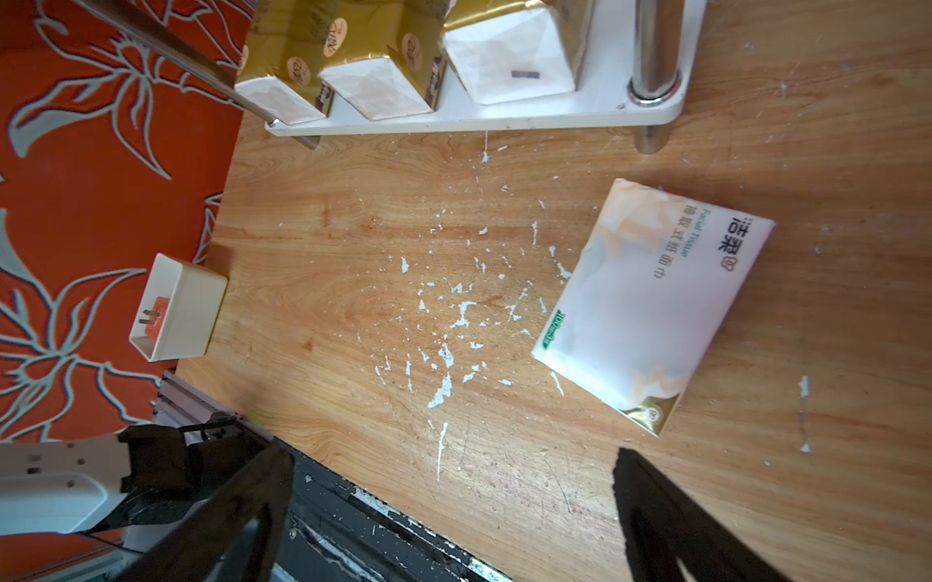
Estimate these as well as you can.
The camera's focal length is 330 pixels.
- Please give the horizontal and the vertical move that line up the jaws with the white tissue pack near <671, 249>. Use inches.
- Needs 5.2 in to the right and 0.6 in up to point at the white tissue pack near <671, 249>.
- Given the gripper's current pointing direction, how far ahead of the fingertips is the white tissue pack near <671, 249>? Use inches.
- 5.0 in forward.
